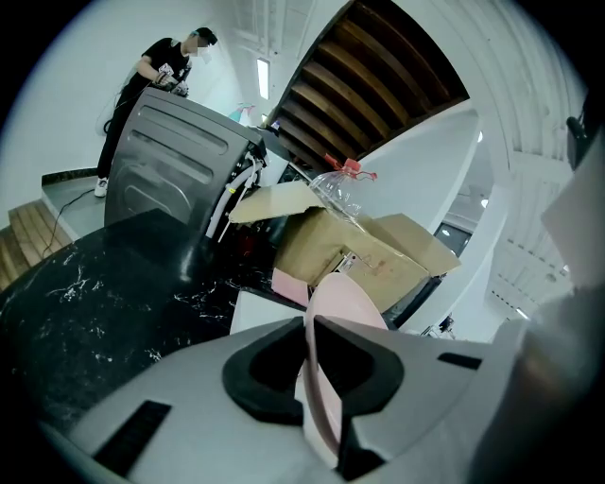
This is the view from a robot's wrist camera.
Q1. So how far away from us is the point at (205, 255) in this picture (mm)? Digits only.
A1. 264

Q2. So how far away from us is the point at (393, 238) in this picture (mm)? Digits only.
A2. 743

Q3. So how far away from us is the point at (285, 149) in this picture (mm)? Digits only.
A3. 1052

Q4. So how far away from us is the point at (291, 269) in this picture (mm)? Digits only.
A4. 449

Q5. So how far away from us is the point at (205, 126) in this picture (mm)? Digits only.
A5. 300

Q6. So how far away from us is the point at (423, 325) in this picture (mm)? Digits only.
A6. 1070

